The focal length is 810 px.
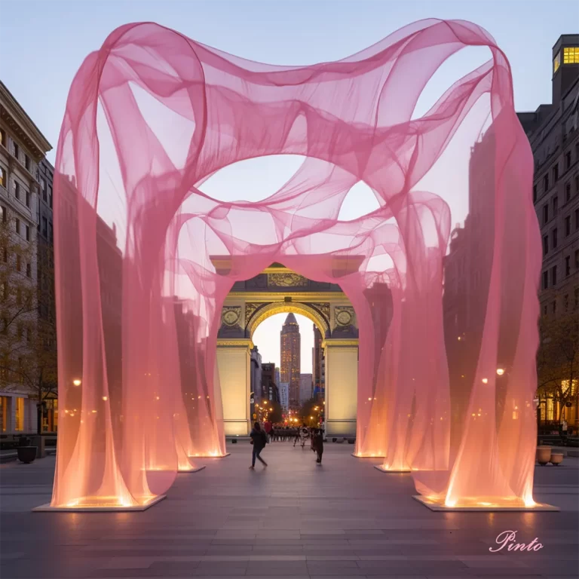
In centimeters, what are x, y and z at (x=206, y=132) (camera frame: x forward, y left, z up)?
(1359, 139, 264)

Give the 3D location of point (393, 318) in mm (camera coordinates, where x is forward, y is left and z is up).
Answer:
(24109, -3087, -864)

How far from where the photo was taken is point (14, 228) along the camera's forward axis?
169 ft

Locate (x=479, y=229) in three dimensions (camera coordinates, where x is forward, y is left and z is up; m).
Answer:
(13.73, -3.23, 1.02)

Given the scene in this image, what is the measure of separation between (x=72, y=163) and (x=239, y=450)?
26.0 m

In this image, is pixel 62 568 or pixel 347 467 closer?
pixel 62 568

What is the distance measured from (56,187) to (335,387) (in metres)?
42.8

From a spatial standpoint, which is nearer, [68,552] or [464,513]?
[68,552]

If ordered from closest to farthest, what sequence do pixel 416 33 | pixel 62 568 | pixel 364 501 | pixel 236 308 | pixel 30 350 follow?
pixel 62 568 < pixel 416 33 < pixel 364 501 < pixel 30 350 < pixel 236 308

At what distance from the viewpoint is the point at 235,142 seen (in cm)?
1373

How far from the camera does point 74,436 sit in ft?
43.0

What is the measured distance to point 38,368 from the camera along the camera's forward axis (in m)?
39.1

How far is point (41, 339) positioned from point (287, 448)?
509 inches

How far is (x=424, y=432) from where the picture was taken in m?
17.2

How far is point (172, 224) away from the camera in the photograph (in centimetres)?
1884

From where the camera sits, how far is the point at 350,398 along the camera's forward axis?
179ft

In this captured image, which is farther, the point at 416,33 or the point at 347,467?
the point at 347,467

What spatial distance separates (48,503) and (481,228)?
8.99m

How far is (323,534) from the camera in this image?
36.9ft

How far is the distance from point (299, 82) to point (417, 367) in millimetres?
7491

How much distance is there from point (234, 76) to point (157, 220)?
2768 millimetres

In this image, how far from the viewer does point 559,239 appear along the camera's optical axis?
54375mm

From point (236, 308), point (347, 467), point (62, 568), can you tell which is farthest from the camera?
point (236, 308)
